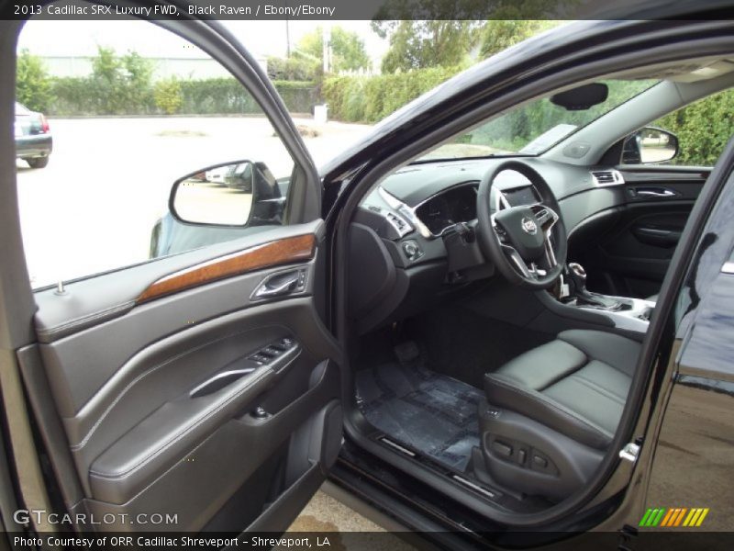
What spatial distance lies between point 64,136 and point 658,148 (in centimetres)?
343

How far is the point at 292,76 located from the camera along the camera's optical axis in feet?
33.7

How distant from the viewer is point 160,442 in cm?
113

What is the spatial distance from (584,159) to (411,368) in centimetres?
181

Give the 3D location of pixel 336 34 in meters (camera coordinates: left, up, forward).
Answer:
(1.02, 7.96, 17.42)

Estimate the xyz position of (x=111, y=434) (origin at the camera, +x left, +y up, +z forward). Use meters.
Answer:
(0.52, -0.32, 1.07)

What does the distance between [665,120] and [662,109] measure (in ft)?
0.86

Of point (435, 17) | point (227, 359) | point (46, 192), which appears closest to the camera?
point (46, 192)

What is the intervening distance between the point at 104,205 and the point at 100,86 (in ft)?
0.82

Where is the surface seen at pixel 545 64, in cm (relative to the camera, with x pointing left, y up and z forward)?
(-44, 52, 130)

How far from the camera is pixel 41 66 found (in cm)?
95

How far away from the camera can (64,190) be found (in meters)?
1.05

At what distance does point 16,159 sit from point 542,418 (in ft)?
4.84

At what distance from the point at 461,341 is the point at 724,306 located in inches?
66.9

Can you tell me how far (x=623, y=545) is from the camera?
124 cm

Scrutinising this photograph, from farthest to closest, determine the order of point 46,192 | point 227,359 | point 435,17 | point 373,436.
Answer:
point 435,17 > point 373,436 > point 227,359 > point 46,192

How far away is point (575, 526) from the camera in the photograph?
135 cm

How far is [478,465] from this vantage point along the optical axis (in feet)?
6.04

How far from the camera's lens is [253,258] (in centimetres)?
139

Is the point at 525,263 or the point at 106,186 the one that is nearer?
the point at 106,186

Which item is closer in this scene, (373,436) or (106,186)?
(106,186)

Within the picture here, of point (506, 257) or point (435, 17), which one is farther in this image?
point (435, 17)

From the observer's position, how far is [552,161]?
337 cm
